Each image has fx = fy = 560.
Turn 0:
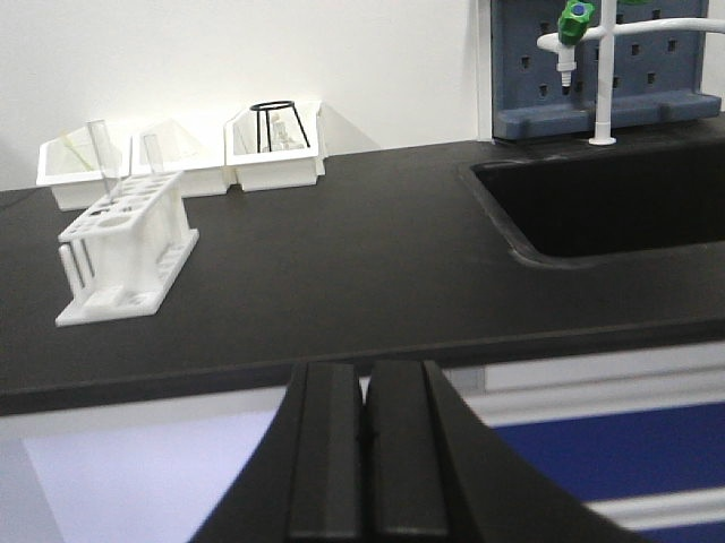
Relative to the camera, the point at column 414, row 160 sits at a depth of 1058 millimetres.
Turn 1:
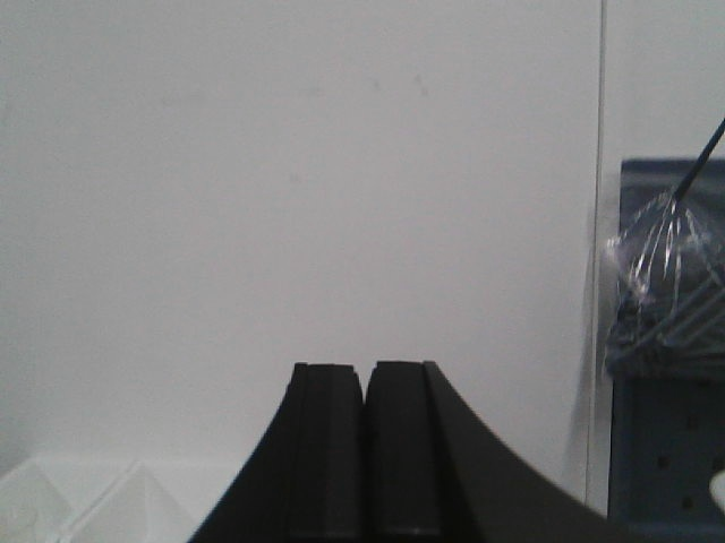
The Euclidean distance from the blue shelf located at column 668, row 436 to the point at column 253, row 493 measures 817 millimetres.
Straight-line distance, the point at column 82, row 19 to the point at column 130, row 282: 366 millimetres.
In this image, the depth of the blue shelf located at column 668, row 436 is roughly 746 millimetres.
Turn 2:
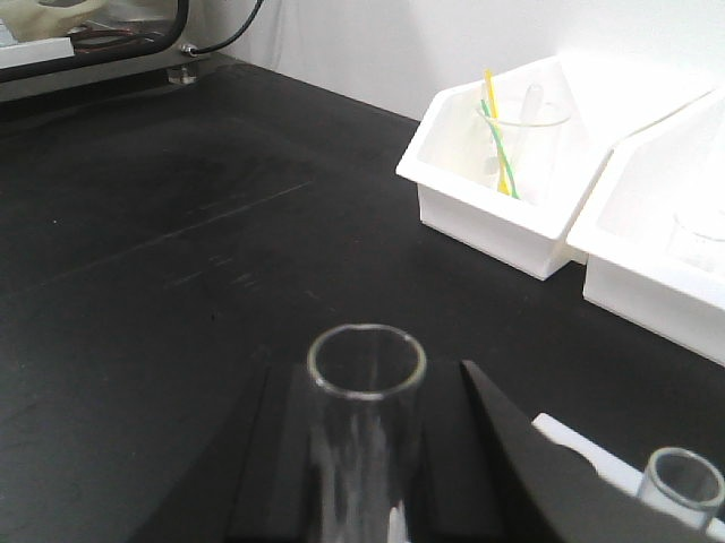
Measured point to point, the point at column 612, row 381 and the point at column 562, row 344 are 44 millimetres apart.
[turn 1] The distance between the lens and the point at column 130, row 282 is 800 millimetres.
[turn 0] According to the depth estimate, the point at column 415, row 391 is 110 millimetres from the camera.
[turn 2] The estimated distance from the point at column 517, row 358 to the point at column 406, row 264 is 143 millimetres.
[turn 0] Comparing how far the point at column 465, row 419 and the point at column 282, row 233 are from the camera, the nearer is the point at column 465, row 419.
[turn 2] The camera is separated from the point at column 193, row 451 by 330 millimetres.
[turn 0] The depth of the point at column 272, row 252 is 703 millimetres.
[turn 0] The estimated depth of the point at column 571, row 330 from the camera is 472 millimetres.
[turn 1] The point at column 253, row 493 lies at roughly 74 millimetres from the camera.
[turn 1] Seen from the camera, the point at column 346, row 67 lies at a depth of 763 millimetres.
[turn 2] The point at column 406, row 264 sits 510 millimetres from the camera.
